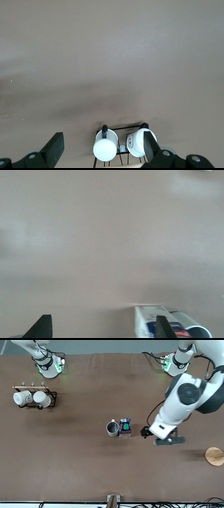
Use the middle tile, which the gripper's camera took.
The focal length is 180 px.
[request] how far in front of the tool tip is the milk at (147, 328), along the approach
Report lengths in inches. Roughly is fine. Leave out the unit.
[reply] 8
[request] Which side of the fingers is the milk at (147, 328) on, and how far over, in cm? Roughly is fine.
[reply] right: 8
